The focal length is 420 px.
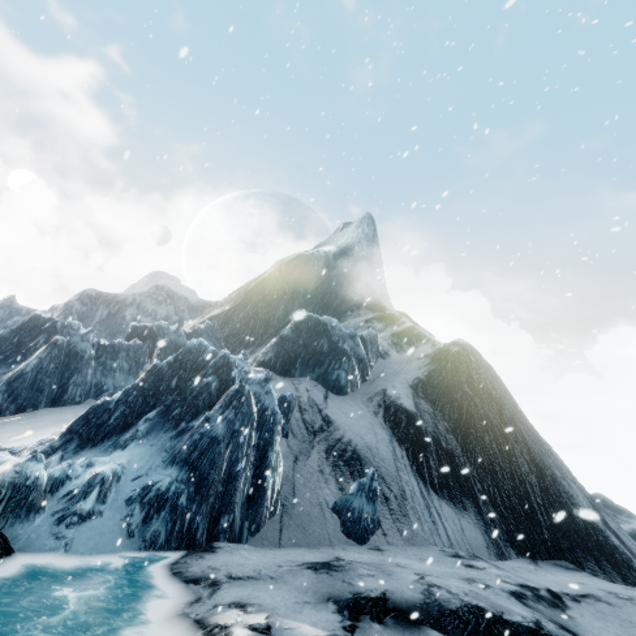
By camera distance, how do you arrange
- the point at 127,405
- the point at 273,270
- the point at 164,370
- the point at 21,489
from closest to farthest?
the point at 21,489 < the point at 127,405 < the point at 164,370 < the point at 273,270

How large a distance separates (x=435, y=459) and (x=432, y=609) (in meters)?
10.9

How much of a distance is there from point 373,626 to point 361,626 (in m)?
0.19

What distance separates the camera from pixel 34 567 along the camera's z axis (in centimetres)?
831

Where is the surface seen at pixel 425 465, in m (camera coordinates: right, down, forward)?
(4.51, 6.09, 17.74)

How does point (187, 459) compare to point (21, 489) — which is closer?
point (21, 489)

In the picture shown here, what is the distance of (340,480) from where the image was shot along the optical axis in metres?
15.6

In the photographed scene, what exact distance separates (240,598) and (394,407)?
13.6 metres

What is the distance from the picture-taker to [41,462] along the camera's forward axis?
9.88 metres

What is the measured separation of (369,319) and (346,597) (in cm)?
2587

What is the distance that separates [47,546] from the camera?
8903 mm

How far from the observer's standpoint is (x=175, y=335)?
106 ft

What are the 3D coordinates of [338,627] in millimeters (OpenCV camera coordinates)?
(343, 4768, 6939)

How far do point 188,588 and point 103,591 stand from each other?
1.51 meters

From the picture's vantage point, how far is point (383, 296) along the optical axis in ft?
133

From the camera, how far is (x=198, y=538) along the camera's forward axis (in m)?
11.0

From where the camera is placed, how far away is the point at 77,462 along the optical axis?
11.3 meters

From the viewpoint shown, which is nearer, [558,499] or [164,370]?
[164,370]

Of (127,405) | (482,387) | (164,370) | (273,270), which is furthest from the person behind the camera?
(273,270)

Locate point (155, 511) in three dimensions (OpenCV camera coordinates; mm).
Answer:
(-3942, 4711, 10954)

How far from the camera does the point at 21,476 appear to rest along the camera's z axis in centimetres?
934

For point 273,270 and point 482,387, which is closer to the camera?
point 482,387

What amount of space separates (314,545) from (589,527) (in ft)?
42.3
